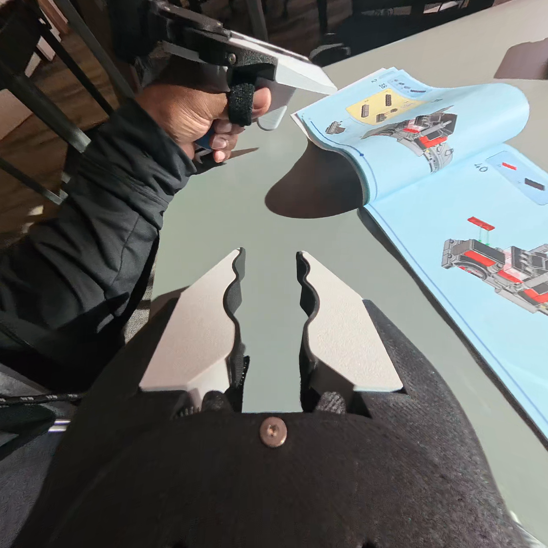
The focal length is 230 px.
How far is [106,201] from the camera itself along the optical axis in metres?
0.233

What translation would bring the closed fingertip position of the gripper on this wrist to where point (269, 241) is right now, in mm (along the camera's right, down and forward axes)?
(-3, -16, 65)

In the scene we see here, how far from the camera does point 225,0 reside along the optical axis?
8.766 feet

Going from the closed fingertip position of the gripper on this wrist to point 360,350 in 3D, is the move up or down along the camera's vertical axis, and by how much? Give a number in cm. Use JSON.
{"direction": "down", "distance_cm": 3.9}

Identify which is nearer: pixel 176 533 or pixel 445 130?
pixel 176 533

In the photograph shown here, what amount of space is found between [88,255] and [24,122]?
4454 mm

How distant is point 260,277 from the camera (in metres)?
0.204

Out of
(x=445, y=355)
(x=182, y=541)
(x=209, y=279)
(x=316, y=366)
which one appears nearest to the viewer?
(x=182, y=541)

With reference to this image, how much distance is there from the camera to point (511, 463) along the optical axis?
4.73 inches

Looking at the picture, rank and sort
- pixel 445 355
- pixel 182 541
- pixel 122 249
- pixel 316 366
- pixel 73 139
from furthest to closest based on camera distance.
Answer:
pixel 73 139
pixel 122 249
pixel 445 355
pixel 316 366
pixel 182 541

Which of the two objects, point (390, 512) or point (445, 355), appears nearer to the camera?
point (390, 512)

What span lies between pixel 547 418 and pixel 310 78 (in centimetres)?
28.4

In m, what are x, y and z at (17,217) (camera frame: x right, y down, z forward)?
(-2.184, -0.485, 1.958)

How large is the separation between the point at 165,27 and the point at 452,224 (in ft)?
0.872

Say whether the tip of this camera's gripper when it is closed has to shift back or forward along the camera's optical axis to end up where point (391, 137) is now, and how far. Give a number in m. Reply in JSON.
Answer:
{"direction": "forward", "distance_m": 0.039}

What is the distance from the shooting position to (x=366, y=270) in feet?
0.600

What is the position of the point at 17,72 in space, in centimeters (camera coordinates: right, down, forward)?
(-106.2, -83.2, 95.2)

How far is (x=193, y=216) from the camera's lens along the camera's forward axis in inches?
10.09

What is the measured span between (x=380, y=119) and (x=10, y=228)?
9.339ft

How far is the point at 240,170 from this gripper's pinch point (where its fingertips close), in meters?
0.162

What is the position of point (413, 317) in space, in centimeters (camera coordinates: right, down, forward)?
(9.7, 3.1, 16.1)

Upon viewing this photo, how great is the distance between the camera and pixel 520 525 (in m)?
0.112

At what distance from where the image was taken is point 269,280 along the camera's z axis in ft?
0.658

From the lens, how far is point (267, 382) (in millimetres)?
166

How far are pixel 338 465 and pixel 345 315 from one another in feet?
0.162

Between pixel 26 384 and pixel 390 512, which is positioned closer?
pixel 390 512

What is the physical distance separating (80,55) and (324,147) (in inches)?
202.84
